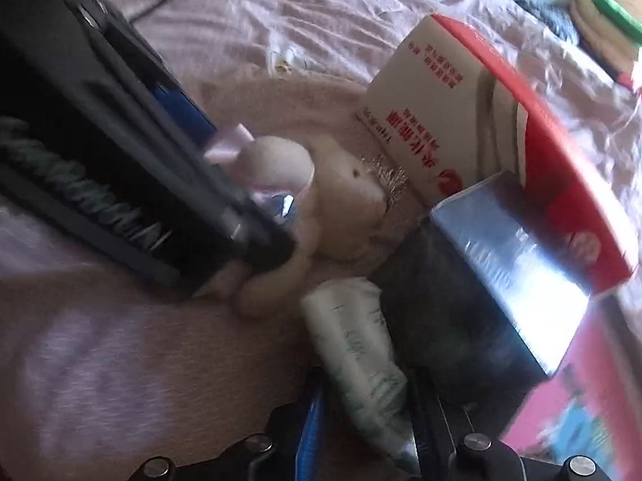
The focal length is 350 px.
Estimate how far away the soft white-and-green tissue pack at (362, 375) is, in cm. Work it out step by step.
Physical size ≈ 6.1 cm
Opposite edges: (334, 278), (387, 459)
Size in pixels = √((387 - 334)² + (459 - 278)²) = 189 px
Depth = focal length × physical size / size in pixels = 350 × 6.1 / 189 = 11.3 cm
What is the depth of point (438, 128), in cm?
16.4
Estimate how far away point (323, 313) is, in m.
0.107
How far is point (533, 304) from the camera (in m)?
0.108
